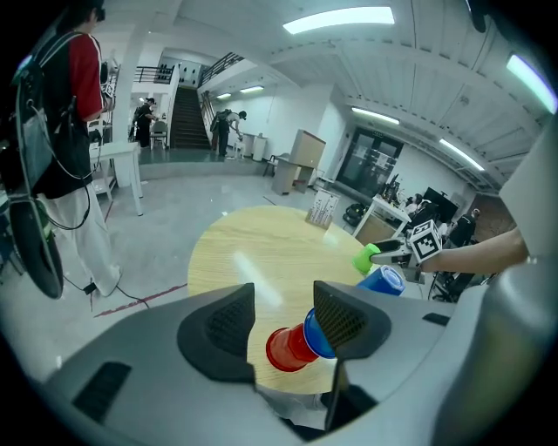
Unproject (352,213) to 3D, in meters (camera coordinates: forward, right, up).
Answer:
(2.388, 1.408, 0.125)

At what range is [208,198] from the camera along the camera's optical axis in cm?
184.9

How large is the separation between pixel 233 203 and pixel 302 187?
1.879 meters

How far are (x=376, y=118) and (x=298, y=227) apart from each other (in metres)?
4.781

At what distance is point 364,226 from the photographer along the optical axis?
5.957ft

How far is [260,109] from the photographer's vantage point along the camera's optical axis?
340.4 cm

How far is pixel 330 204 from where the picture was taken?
1.663 feet

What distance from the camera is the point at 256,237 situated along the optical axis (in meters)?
0.379

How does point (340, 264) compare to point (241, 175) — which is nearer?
point (340, 264)

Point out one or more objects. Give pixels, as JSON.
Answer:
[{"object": "red cup", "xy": [285, 347]}]

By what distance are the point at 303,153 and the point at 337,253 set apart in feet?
7.673

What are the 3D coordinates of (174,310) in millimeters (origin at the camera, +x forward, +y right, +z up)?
(45, -50, -43)

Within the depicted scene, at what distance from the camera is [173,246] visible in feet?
3.302

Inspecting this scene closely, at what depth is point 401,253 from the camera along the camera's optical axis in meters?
0.263

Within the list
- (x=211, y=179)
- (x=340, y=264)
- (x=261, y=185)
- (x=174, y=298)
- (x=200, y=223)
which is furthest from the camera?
(x=261, y=185)

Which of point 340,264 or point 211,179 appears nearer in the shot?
point 340,264

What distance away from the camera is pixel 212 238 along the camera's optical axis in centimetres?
32.6

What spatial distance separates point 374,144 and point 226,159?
4.813 metres
